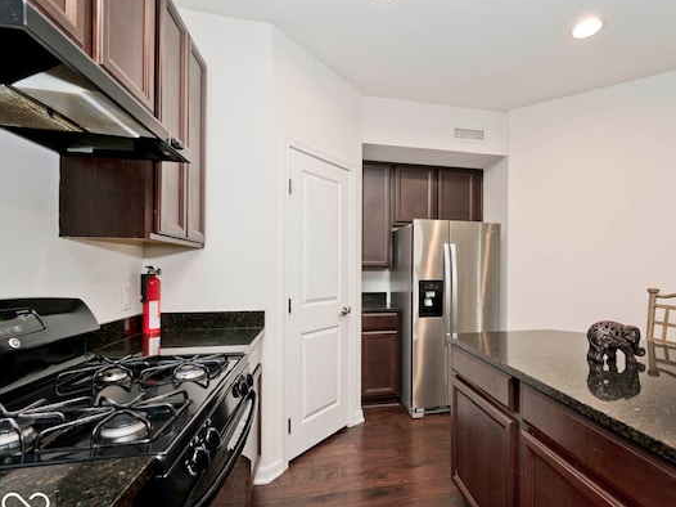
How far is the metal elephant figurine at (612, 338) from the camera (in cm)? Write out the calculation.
Endpoints: (588, 349), (644, 349)
Physical span ~ 20.0 cm
Span in the image = 644 - 588 = 56 px
Focal length ~ 360 px
Depth = focal length * physical span / span in the image = 360 * 20.0 / 56 = 128.6 cm
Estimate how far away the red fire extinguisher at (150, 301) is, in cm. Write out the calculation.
Endpoints: (150, 266), (150, 336)
Physical span ~ 37.8 cm
Span in the image = 336 - 266 = 70 px
Depth = focal length * physical span / span in the image = 360 * 37.8 / 70 = 194.4 cm
